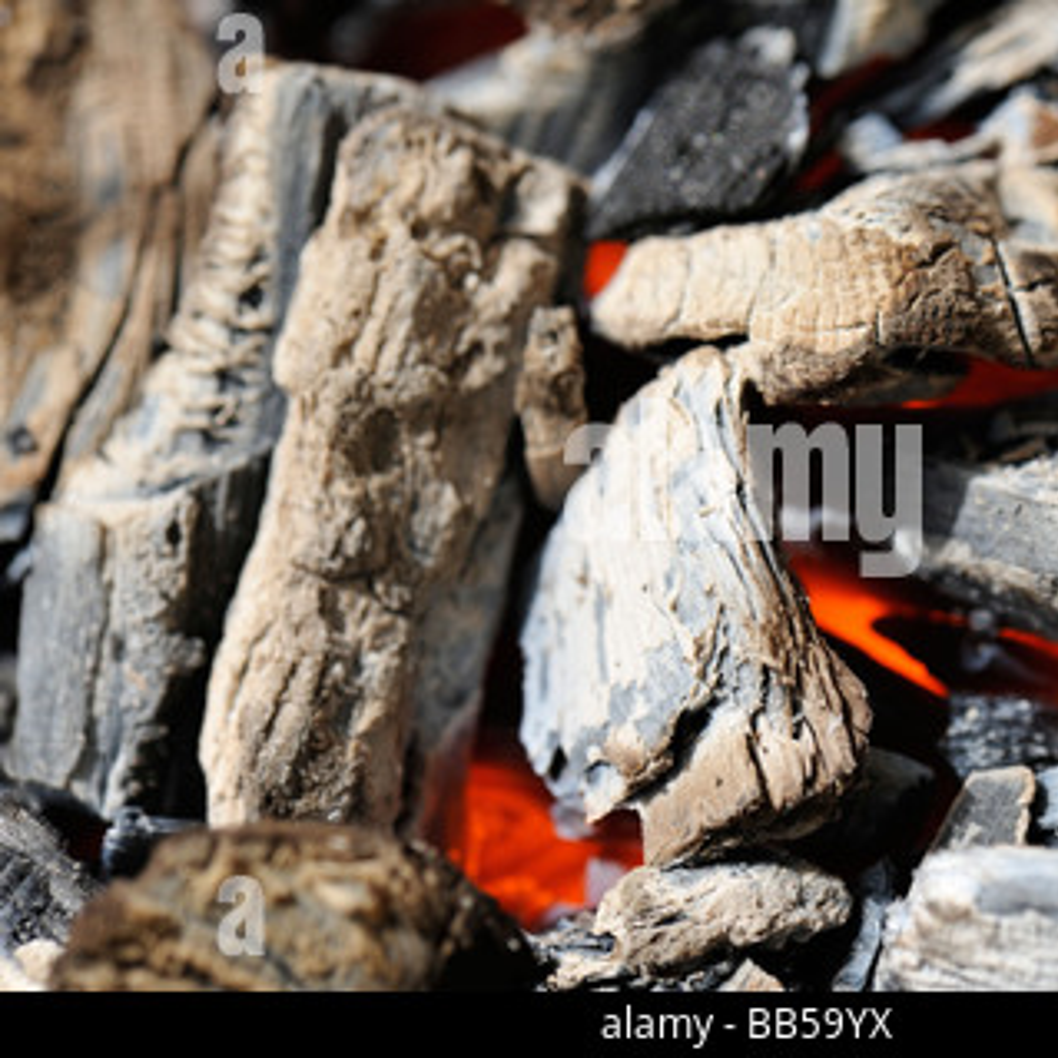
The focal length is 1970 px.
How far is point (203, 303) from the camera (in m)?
0.27
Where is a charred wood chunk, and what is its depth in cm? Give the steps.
Location: (376, 462)
Opposite edges: (283, 814), (469, 131)
Span in the image = √((469 - 283)² + (814 - 131)²) = 708 px
Actual span ≈ 9.0 cm
Depth = focal length × actual span / span in the image = 1970 × 9.0 / 708 = 25.0 cm
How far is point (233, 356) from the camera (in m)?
0.26
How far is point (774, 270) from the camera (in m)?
0.24
